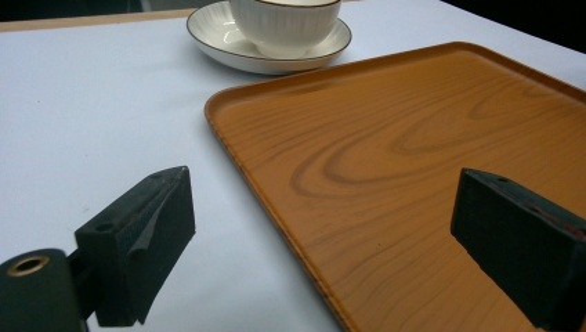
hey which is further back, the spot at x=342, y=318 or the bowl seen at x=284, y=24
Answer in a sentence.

Between the spot at x=342, y=318 and the bowl seen at x=284, y=24, the more distant from the lens is the bowl seen at x=284, y=24.

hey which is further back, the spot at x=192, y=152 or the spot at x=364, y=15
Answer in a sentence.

Between the spot at x=192, y=152 and the spot at x=364, y=15, the more distant from the lens is the spot at x=364, y=15.

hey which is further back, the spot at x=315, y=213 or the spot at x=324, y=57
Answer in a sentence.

Between the spot at x=315, y=213 and the spot at x=324, y=57, the more distant from the lens is the spot at x=324, y=57.

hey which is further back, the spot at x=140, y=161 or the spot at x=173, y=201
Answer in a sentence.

Between the spot at x=140, y=161 and the spot at x=173, y=201, the more distant from the lens is the spot at x=140, y=161.

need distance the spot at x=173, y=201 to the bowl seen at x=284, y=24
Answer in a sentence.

The vector from the spot at x=173, y=201 to the bowl seen at x=284, y=24 has a length of 238 mm.

